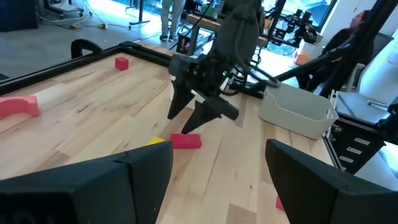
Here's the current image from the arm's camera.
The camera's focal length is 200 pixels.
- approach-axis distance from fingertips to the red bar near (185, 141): 27 centimeters.
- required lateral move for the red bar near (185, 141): Left.
